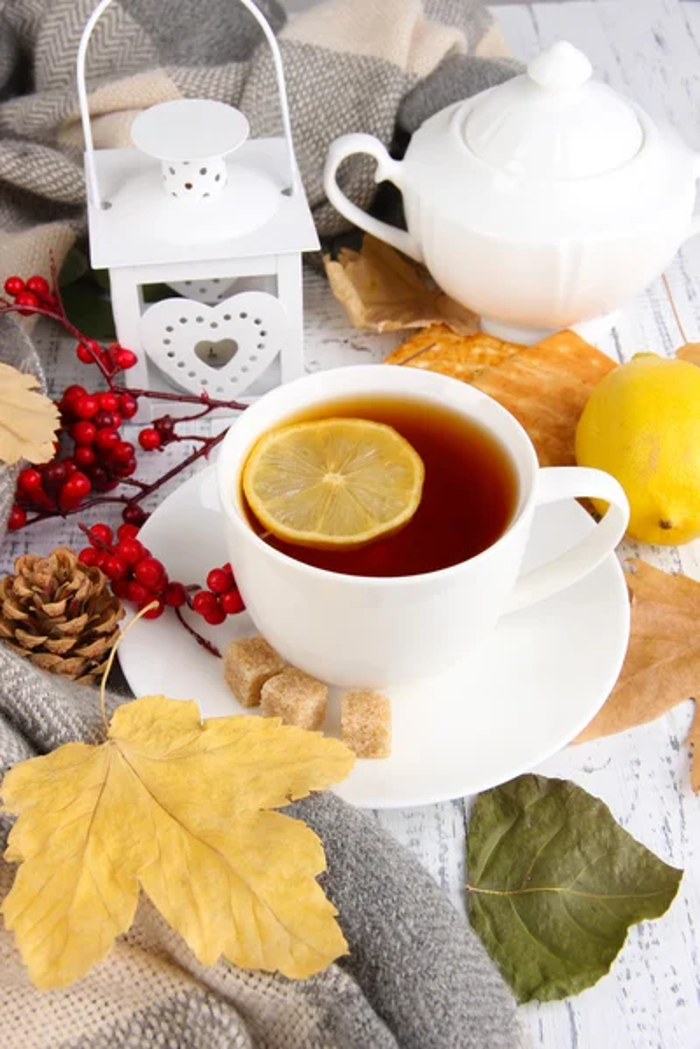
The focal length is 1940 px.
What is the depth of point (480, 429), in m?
0.603
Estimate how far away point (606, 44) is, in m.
0.955
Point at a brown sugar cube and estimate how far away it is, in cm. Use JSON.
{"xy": [251, 668], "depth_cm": 58.4}
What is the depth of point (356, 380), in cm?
61.6
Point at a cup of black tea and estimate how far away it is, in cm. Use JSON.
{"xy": [420, 558], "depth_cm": 58.1}
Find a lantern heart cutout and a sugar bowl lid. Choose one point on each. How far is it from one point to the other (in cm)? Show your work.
Lantern heart cutout: at (214, 341), depth ≈ 72.2 cm
Sugar bowl lid: at (555, 121), depth ≈ 69.8 cm
Gap across the image ≈ 14.6 cm
Depth gap = 72.2 - 69.8 = 2.4 cm
Straight-line distance = sqrt(gap across the image^2 + depth gap^2) = sqrt(14.6^2 + 2.4^2) = 14.8 cm
